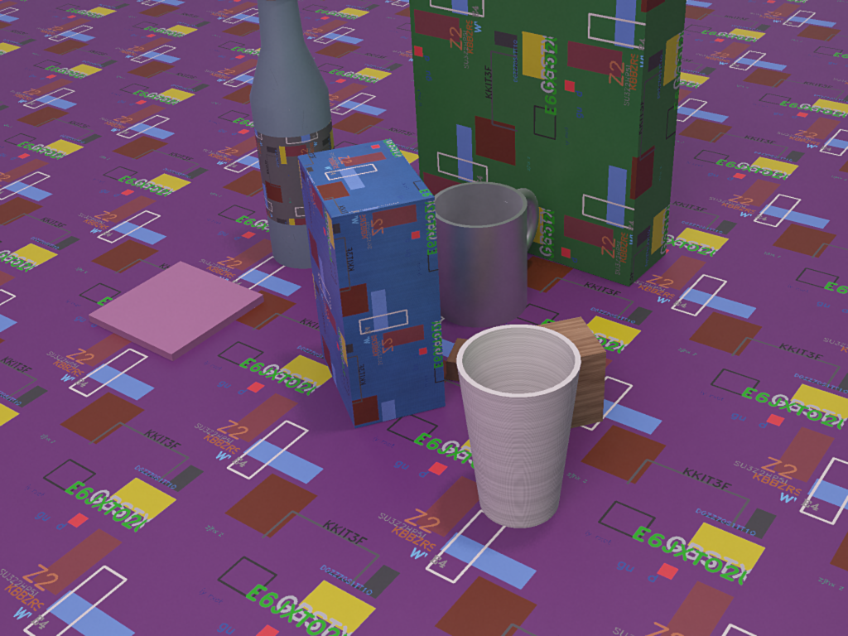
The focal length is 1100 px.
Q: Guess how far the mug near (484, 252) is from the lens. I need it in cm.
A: 77.3 cm
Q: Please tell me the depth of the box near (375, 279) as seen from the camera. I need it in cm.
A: 66.3 cm
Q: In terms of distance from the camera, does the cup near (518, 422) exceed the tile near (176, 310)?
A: No
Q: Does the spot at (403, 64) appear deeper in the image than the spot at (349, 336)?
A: Yes
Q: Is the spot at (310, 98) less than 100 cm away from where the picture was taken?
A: Yes
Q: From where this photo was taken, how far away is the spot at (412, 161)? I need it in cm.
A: 104.5 cm
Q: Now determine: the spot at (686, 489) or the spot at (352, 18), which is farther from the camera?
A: The spot at (352, 18)
